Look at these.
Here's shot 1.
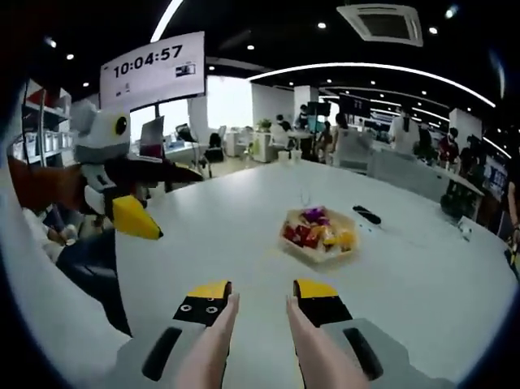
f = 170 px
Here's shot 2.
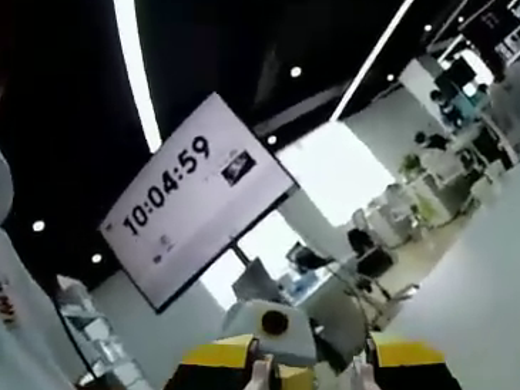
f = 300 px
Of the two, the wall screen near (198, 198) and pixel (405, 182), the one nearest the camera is the wall screen near (198, 198).
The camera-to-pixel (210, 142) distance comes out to 81 cm.
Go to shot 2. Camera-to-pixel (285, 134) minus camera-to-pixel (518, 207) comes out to 496 cm.
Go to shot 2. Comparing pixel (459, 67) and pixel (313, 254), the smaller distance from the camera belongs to pixel (459, 67).
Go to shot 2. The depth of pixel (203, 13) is 227 cm.
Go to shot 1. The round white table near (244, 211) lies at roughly 55 cm from the camera.
